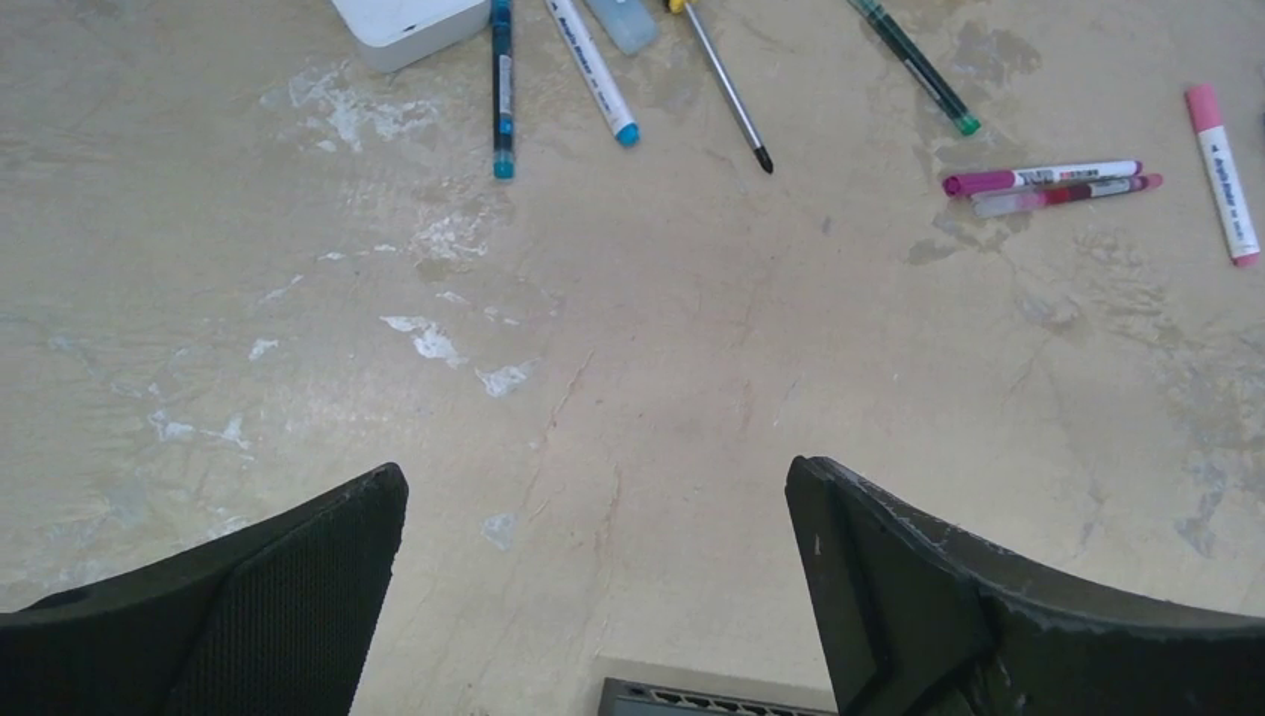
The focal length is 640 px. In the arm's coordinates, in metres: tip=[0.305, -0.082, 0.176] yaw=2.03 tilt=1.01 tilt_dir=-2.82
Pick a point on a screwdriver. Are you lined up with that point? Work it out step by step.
Screwdriver: pixel (724, 90)
Spot straight below the gripper: (551, 466)
Error right in the picture ≈ 0.086 m
Error up in the picture ≈ 0.199 m
Picture right, in the arm's axes = (cos(yaw), sin(yaw)) = (cos(2.03), sin(2.03)) = (-0.443, 0.896)
Picture up, in the arm's axes = (-sin(yaw), cos(yaw)) = (-0.896, -0.443)
Move = error right × picture right + error up × picture up = 0.086 × (-0.443, 0.896) + 0.199 × (-0.896, -0.443) = (-0.216, -0.011) m
Goal = tip + move = (0.305, -0.082) + (-0.216, -0.011) = (0.089, -0.093) m
Length of the move = √((-0.216)² + (-0.011)²) = 0.216 m
Lined up (within 0.02 m)? 0.216 ≥ 0.02, so no
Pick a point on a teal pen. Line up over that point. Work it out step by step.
Teal pen: pixel (501, 90)
Spot straight below the gripper: (551, 466)
Error right in the picture ≈ -0.029 m
Error up in the picture ≈ 0.180 m
Picture right, in the arm's axes = (cos(yaw), sin(yaw)) = (cos(2.03), sin(2.03)) = (-0.443, 0.896)
Picture up, in the arm's axes = (-sin(yaw), cos(yaw)) = (-0.896, -0.443)
Move = error right × picture right + error up × picture up = -0.029 × (-0.443, 0.896) + 0.180 × (-0.896, -0.443) = (-0.148, -0.106) m
Goal = tip + move = (0.305, -0.082) + (-0.148, -0.106) = (0.157, -0.188) m
Length of the move = √((-0.148)² + (-0.106)²) = 0.182 m
Lined up to begin with (within 0.02 m)? 0.182 ≥ 0.02, so no
